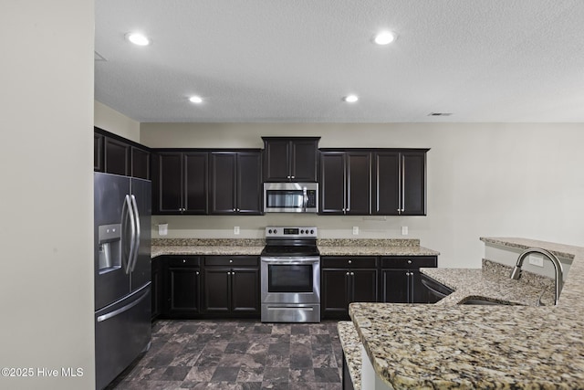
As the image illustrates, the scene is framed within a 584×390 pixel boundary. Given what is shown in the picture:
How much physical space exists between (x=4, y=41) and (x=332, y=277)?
348 centimetres

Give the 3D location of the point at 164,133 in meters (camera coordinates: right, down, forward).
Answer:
(-1.96, -0.94, 4.11)

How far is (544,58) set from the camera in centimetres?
219

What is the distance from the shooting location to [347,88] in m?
2.80

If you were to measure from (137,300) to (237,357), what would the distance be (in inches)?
44.8

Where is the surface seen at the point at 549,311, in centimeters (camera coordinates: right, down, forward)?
(67, 31, 70)

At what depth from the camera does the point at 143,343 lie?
2.67m

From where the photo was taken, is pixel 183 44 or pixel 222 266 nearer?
pixel 183 44

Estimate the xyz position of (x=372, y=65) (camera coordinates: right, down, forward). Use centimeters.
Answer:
(70, -112, 230)

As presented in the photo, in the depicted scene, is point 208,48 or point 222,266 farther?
point 222,266

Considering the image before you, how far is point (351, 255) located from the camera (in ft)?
11.5

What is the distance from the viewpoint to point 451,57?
2188 mm

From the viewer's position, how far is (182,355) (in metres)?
2.75

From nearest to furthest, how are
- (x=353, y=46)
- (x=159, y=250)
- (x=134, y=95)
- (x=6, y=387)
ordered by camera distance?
1. (x=6, y=387)
2. (x=353, y=46)
3. (x=134, y=95)
4. (x=159, y=250)

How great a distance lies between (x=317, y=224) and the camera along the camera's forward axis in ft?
13.3

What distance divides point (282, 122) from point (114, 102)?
2.17m

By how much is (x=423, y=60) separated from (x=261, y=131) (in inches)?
95.6

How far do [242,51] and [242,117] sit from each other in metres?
1.77

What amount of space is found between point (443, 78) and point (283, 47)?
1608 mm

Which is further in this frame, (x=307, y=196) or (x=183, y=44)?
(x=307, y=196)

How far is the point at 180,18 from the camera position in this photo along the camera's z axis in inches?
67.8

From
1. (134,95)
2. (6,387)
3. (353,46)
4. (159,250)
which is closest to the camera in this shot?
(6,387)

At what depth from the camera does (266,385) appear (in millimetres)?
2299
